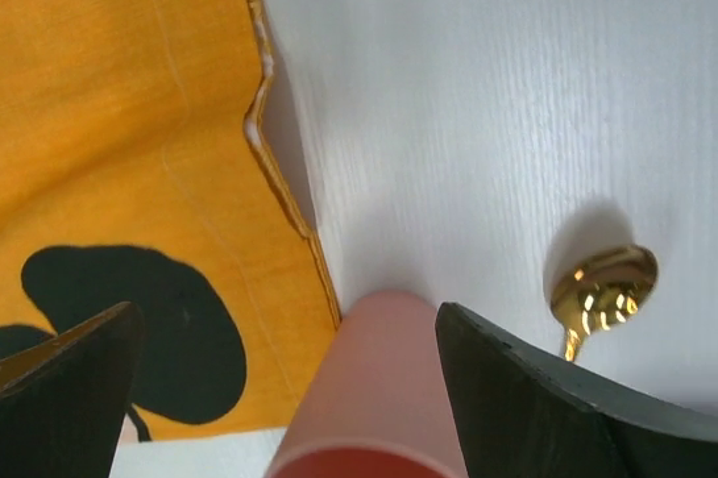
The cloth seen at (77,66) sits 27 centimetres from the camera.
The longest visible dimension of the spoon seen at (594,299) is 6 centimetres.
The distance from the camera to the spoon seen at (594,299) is 24 centimetres.
